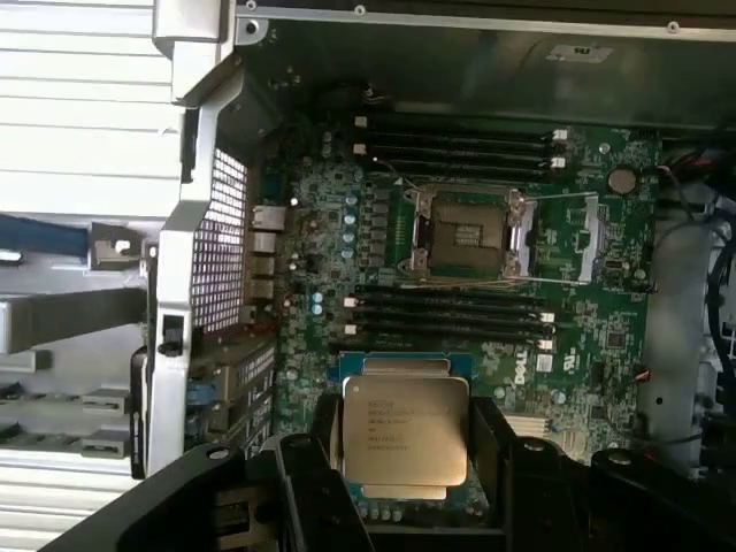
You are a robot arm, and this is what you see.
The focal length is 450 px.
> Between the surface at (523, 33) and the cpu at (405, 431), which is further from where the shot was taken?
The surface at (523, 33) is deeper.
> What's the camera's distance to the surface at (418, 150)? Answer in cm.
Around 35.4 cm.
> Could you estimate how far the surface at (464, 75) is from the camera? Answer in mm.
Somewhere near 279 mm.
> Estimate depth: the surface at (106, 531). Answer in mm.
Its depth is about 70 mm.
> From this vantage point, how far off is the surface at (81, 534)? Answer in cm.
About 7.0 cm from the camera.
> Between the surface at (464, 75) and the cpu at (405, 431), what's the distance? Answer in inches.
My estimate is 9.0 in.
